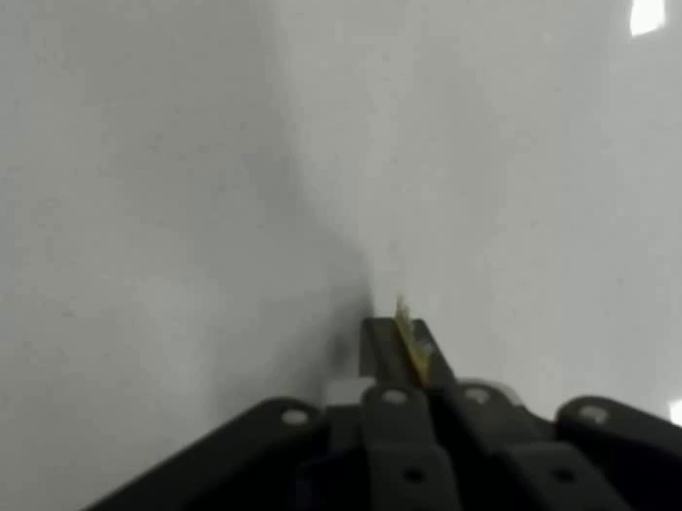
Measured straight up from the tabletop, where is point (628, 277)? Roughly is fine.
It's 0.00 meters up.

